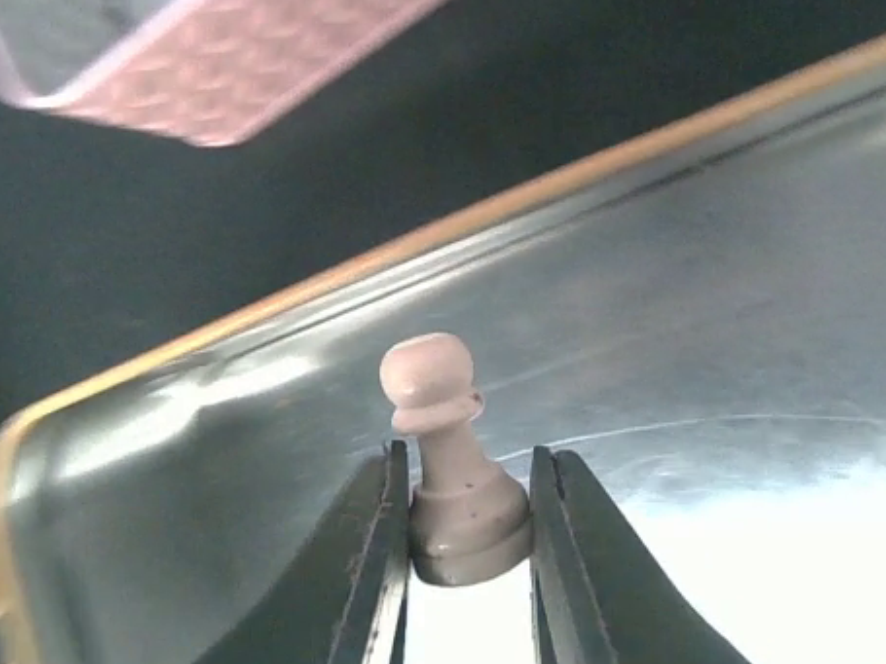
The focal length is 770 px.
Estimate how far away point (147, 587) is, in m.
0.178
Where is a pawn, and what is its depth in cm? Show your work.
Pixel: (470, 532)
Edges: (435, 333), (479, 580)
Apparent size = √((479 - 435)² + (580 - 333)²) = 251 px
Real size ≈ 2.9 cm
Distance from the camera = focal length × real size / apparent size = 770 × 2.9 / 251 = 8.9 cm
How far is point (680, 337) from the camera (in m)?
0.138
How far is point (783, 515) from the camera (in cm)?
13.1
